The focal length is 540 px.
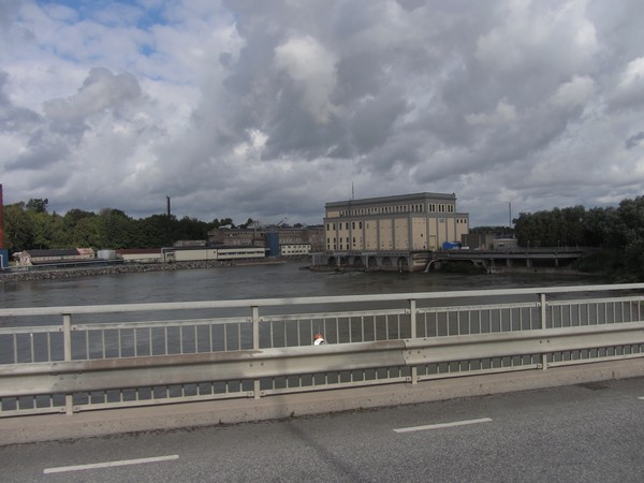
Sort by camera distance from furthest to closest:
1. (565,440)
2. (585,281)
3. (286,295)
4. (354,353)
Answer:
(585,281) → (286,295) → (354,353) → (565,440)

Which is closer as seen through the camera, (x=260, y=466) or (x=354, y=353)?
(x=260, y=466)

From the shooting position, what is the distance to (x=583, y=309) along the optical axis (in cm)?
3108

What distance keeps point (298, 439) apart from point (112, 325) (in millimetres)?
2328

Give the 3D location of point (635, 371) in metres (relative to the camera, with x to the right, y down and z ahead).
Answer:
(4.50, 1.87, 7.69)

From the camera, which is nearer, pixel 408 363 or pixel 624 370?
pixel 408 363

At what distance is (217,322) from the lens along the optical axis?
20.1 feet

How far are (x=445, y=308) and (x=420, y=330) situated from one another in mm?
19499

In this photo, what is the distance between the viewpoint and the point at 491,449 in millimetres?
4941

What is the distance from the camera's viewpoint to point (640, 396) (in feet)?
21.9

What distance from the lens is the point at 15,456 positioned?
489 cm

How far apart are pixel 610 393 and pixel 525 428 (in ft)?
6.79

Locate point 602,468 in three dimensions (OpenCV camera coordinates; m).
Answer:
(2.34, 1.89, 4.47)

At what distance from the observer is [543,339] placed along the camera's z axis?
23.5ft

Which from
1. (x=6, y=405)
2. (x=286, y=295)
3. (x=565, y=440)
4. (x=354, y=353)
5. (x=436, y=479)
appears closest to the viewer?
(x=436, y=479)

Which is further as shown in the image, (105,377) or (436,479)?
(105,377)

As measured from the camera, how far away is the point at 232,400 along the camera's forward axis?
611 centimetres

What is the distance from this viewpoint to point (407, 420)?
583 cm

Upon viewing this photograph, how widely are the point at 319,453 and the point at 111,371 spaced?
7.63 ft

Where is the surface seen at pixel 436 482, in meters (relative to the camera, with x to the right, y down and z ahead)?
(0.90, 1.89, 4.21)

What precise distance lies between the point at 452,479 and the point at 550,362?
418 centimetres

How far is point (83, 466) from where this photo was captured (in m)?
4.62

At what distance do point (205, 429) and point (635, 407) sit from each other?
16.1 ft
